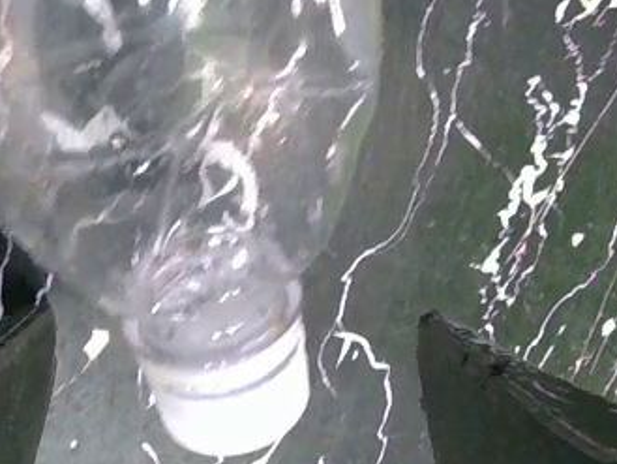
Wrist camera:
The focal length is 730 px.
Query: To drag a cursor across this photo from the bottle at <115, 76> to the white cap at <235, 408>, which way would you move the mouse, left or right?
Result: right
Query: Which side of the bottle at <115, 76> is the white cap at <235, 408> on, left or right?
Result: right
Query: In a y-up frame laid over the photo, is the y component of the offset vector from the bottle at <115, 76> toward the white cap at <235, 408> positive or negative?
Result: negative
